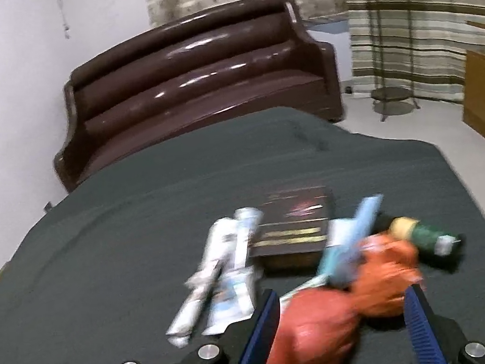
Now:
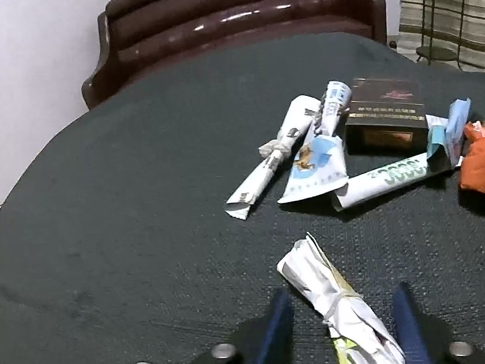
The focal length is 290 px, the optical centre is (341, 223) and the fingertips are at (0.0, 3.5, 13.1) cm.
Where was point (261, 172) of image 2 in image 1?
[190, 305]
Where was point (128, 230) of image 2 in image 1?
[97, 349]
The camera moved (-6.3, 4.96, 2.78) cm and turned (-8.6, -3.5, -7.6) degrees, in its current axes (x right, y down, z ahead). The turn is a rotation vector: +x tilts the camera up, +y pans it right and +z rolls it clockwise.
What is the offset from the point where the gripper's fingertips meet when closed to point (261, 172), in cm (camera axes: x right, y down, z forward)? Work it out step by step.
In image 1: (190, 305)
Lens distortion: too large to triangulate
Depth by eye ≈ 16.6 cm
Right of the camera ≈ -4.8 cm
Down from the camera ≈ -3.0 cm
From the fingertips = (right, down, depth) - fingertips = (-4.8, -3.0, 16.6) - (0.0, 3.5, 13.1) = (-4.8, -6.5, 3.5) cm
Between the fingers? no
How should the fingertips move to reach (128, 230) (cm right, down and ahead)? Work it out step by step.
In image 1: (97, 349)
Lens distortion: too large to triangulate
Depth by eye ≈ 15.8 cm
Right of the camera ≈ -14.5 cm
Down from the camera ≈ 0.5 cm
From the fingertips = (right, down, depth) - fingertips = (-14.5, 0.5, 15.8) - (0.0, 3.5, 13.1) = (-14.5, -3.0, 2.7) cm
Between the fingers? no
